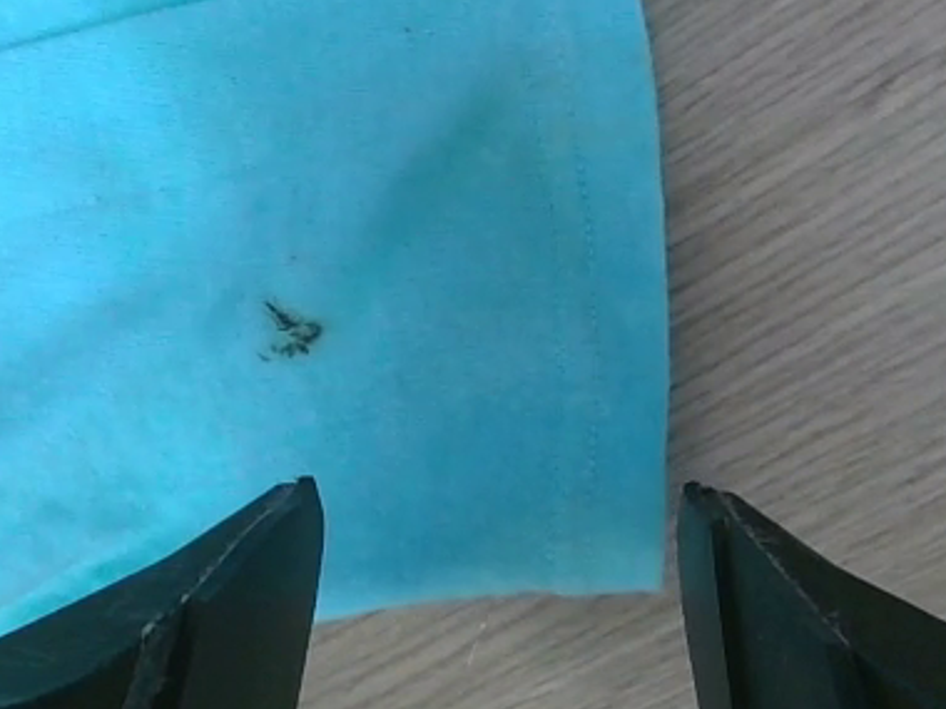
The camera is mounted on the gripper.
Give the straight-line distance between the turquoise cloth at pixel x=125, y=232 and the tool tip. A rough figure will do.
9 cm
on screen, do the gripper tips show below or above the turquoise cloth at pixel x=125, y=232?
below
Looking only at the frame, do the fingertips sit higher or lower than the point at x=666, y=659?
higher
